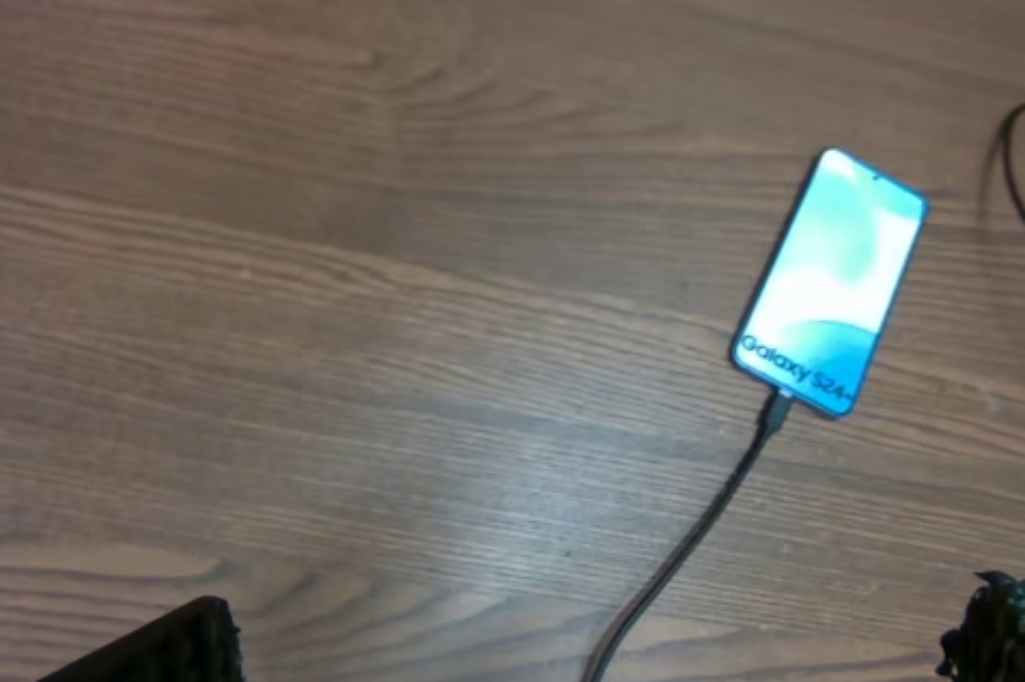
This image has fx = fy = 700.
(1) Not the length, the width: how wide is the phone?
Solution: roughly 3 inches
